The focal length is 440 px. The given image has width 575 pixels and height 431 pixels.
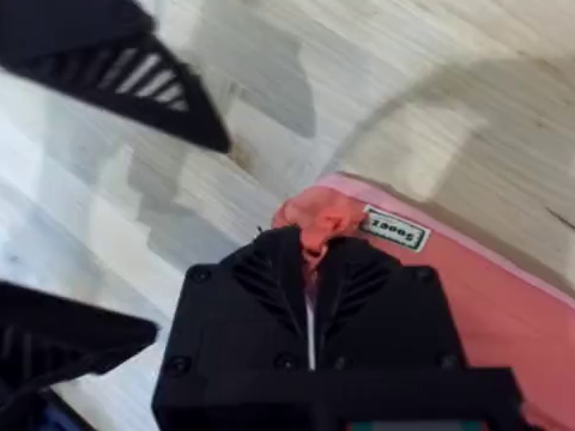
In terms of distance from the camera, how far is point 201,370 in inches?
5.27

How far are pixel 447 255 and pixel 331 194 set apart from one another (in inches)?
2.58

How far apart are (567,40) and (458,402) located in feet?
0.677

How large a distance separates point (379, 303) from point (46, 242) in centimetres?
33.0

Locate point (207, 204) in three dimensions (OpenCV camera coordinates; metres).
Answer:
(-0.057, -0.008, 0.317)

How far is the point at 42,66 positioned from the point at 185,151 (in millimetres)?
154

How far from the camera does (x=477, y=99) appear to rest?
238 mm

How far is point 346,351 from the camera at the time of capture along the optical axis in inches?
5.41

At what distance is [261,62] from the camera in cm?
28.1

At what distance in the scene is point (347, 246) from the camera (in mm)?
185

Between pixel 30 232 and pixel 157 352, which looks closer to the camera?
pixel 157 352

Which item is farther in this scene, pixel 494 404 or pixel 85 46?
pixel 85 46

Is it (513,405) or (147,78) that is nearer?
(513,405)

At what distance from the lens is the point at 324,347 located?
0.461ft

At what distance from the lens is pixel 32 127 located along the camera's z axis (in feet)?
1.192

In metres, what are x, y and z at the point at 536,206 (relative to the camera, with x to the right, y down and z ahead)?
(0.139, -0.005, 0.238)

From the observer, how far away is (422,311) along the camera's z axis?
14.8cm

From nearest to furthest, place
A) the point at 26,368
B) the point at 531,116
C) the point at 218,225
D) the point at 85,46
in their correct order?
the point at 85,46 → the point at 26,368 → the point at 531,116 → the point at 218,225

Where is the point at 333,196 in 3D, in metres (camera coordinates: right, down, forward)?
(0.024, -0.010, 0.225)

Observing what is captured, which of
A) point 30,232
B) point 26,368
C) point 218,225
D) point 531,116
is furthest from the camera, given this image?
point 30,232

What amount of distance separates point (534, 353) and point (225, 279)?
6.41 inches

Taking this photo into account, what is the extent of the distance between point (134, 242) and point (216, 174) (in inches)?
3.68

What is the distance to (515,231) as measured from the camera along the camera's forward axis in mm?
244
